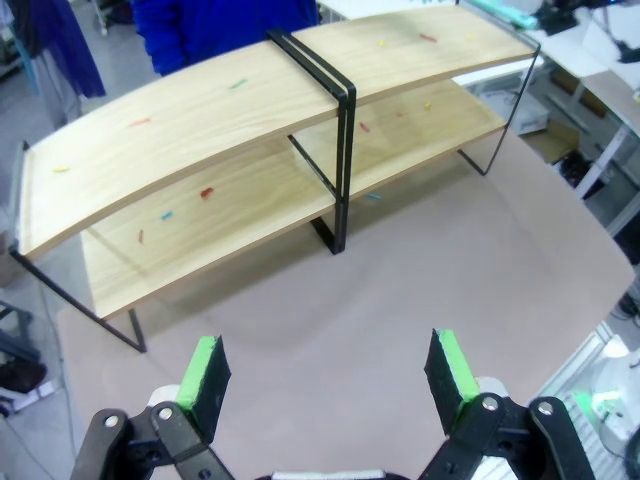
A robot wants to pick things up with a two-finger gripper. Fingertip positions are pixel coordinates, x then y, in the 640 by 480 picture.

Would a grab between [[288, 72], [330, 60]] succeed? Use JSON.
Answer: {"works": true}

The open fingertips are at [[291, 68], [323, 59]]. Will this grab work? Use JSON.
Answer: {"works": true}

